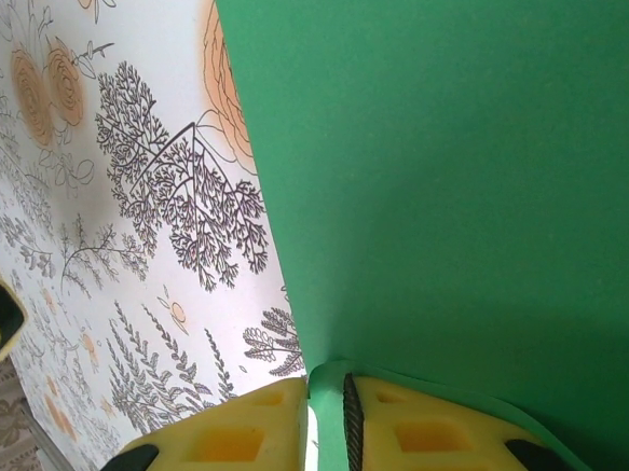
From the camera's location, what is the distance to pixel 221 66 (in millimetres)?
91

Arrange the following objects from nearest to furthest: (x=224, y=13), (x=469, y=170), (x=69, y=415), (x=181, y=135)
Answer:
(x=469, y=170), (x=224, y=13), (x=181, y=135), (x=69, y=415)

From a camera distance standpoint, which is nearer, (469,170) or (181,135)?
(469,170)

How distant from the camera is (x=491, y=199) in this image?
0.059 metres

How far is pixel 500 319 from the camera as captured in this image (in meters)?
0.064

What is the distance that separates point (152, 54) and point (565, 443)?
4.73 inches

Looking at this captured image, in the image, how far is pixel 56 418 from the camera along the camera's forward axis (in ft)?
1.295

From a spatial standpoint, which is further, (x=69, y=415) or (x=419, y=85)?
(x=69, y=415)

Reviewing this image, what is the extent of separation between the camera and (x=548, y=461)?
56 mm

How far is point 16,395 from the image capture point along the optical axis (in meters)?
0.571

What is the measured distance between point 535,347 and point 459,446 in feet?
0.066

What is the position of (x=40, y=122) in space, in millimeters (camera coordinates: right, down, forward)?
(-116, -48, 180)

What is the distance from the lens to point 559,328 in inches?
2.29

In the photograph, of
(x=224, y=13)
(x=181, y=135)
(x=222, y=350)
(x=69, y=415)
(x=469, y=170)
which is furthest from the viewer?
(x=69, y=415)

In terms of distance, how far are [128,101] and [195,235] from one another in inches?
1.73

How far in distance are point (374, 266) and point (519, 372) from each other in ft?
0.096

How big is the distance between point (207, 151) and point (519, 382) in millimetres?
82

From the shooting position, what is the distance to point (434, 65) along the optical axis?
0.059 m

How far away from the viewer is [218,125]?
98 mm

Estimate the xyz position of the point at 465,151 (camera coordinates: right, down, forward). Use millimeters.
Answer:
(22, -12, 60)

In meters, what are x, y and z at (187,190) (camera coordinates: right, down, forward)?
(-0.035, -0.012, 0.116)

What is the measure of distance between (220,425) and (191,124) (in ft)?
0.232

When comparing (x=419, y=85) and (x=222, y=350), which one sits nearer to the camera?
(x=419, y=85)
